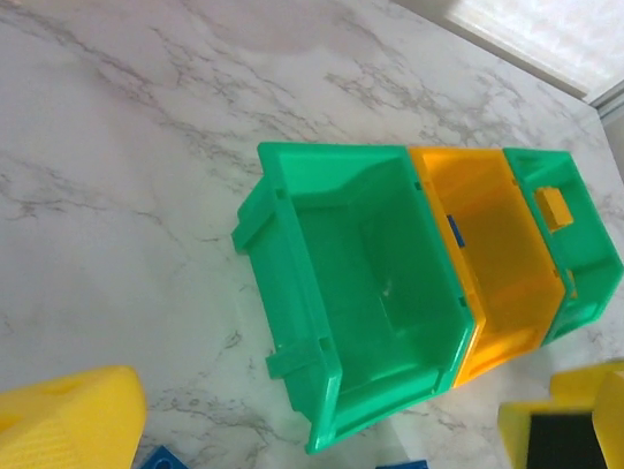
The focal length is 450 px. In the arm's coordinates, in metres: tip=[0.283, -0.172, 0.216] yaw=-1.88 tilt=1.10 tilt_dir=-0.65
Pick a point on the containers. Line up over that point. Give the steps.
Containers: pixel (343, 277)
Where the gripper would land: (170, 444)
Gap right in the picture ≈ 0.108 m
Gap up in the picture ≈ 0.130 m
Picture right, in the arm's axes = (cos(yaw), sin(yaw)) = (cos(-1.88), sin(-1.88)) = (-0.304, -0.953)
Picture up, in the arm's axes = (-sin(yaw), cos(yaw)) = (0.953, -0.304)
Move = gap right × picture right + gap up × picture up = 0.108 × (-0.304, -0.953) + 0.130 × (0.953, -0.304) = (0.091, -0.142) m
Target = tip + move = (0.283, -0.172) + (0.091, -0.142) = (0.374, -0.314) m
Distance to move = √(0.091² + (-0.142)²) = 0.169 m
Lined up before moving (within 0.02 m)? 0.169 ≥ 0.02, so no
